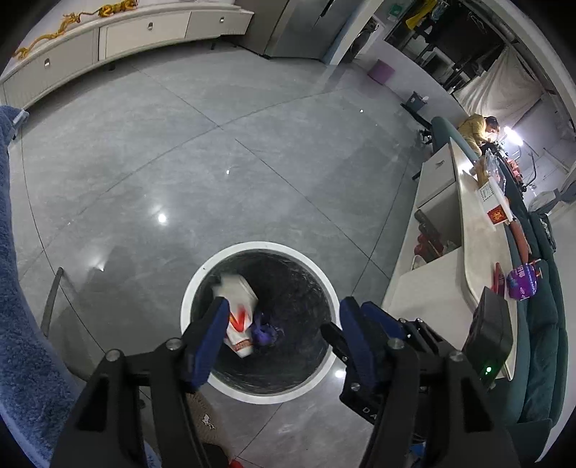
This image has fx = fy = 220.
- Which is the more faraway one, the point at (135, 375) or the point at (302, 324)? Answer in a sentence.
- As for the point at (135, 375) and the point at (302, 324), the farther away is the point at (302, 324).
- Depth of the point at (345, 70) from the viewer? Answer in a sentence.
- The distance from the camera to the point at (345, 70) is 203.7 centimetres.
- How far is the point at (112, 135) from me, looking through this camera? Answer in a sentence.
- Along the camera's viewing axis, the point at (112, 135) is 58.4 centimetres out.
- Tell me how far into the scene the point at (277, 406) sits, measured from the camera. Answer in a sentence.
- The camera is separated from the point at (277, 406) by 47.0 centimetres.
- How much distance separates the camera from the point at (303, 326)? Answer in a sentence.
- The point at (303, 326) appears at a camera distance of 40.9 centimetres.
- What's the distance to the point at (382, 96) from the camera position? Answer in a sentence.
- Along the camera's viewing axis, the point at (382, 96) is 210.4 centimetres out.
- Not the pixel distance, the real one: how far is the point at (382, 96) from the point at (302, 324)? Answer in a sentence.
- The point at (382, 96) and the point at (302, 324) sit about 284.6 centimetres from each other.
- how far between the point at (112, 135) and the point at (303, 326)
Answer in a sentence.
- The vector from the point at (112, 135) to the point at (303, 326) has a length of 93.1 centimetres.
